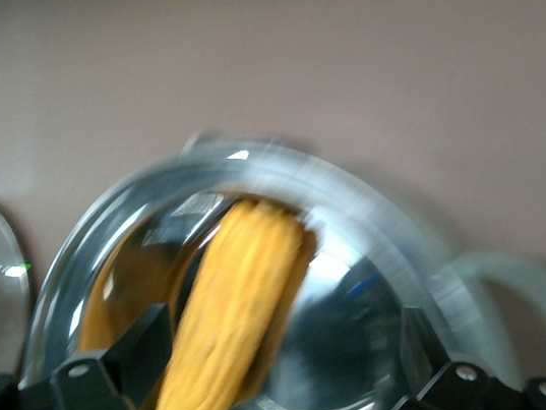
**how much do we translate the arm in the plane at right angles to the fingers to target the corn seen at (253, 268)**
Left 19 mm; up 11 mm.

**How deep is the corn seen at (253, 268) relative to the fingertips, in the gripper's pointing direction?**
Roughly 27 mm.

